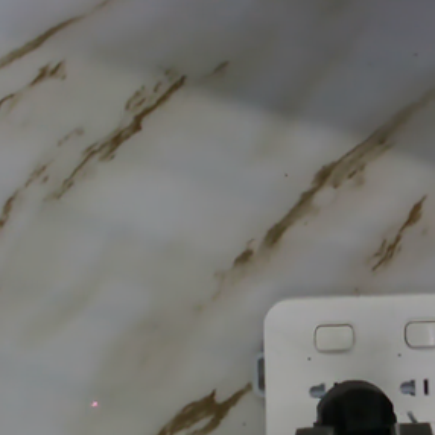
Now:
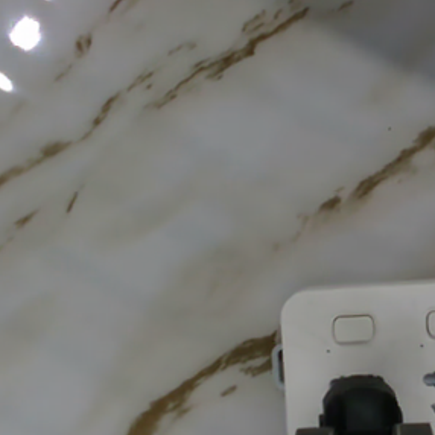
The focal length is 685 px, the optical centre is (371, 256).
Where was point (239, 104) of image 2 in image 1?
[136, 179]
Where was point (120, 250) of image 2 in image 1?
[46, 342]
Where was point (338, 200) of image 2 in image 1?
[250, 252]
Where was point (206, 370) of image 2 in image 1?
out of view
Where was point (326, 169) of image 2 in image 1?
[232, 225]
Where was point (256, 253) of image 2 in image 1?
[180, 318]
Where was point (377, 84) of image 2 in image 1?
[266, 135]
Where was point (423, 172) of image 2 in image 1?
[326, 209]
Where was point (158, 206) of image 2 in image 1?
[76, 292]
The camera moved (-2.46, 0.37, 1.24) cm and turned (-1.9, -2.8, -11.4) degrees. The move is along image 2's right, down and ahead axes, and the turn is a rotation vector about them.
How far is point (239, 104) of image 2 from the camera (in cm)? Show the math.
In image 1: (136, 179)
Lens distortion: small
Without the rotation = (136, 179) rotated by (1.9, 2.8, 11.4) degrees = (193, 116)
Parallax in x = 193 - 239 = -46 px
Pixels from centre = 193 - 371 = -178 px
Depth = (focal length * move right - pixels from centre * move ahead) / parallax = (685 * (-2.46) - (-178) * 1.24) / (-46) = (-1685.1 - (-220.72)) / (-46) = -1464.38 / (-46) = 31.8 cm
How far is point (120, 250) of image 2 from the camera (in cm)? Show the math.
In image 1: (46, 342)
Lens distortion: small
Without the rotation = (46, 342) rotated by (1.9, 2.8, 11.4) degrees = (79, 257)
Parallax in x = 79 - 120 = -41 px
Pixels from centre = 79 - 371 = -292 px
Depth = (focal length * move right - pixels from centre * move ahead) / parallax = (685 * (-2.46) - (-292) * 1.24) / (-41) = (-1685.1 - (-362.08)) / (-41) = -1323.02 / (-41) = 32.3 cm
